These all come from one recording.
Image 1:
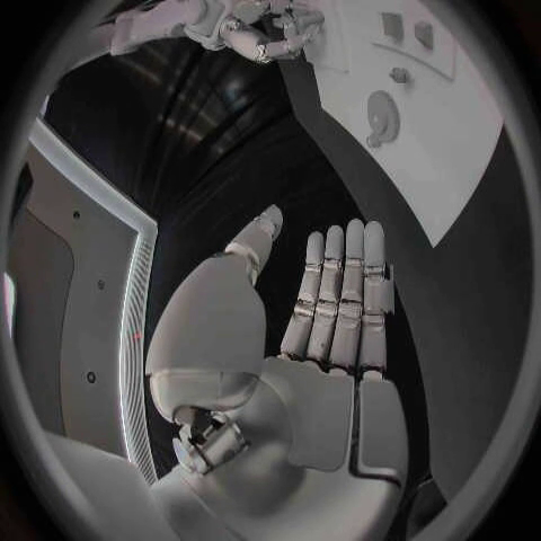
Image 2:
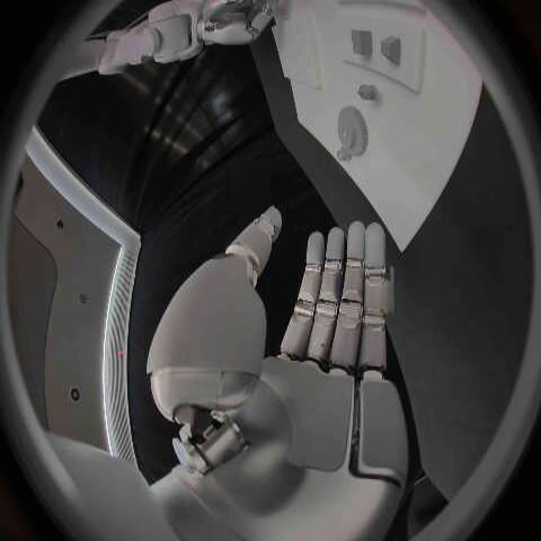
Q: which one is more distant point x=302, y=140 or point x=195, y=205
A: point x=195, y=205
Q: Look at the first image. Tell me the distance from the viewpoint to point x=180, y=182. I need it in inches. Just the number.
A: 51.8
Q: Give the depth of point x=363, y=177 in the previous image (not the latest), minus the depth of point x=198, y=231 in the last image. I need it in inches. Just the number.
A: -31.2
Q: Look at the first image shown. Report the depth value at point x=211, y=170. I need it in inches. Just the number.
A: 50.6
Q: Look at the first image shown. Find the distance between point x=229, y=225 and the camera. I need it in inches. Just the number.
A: 39.4
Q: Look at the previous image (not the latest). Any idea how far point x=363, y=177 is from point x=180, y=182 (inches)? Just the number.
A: 64.4
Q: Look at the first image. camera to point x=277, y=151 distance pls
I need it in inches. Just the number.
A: 39.8
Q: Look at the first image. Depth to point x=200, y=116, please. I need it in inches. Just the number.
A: 37.6
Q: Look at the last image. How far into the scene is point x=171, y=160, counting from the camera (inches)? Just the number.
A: 42.9
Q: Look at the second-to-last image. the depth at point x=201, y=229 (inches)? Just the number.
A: 44.0
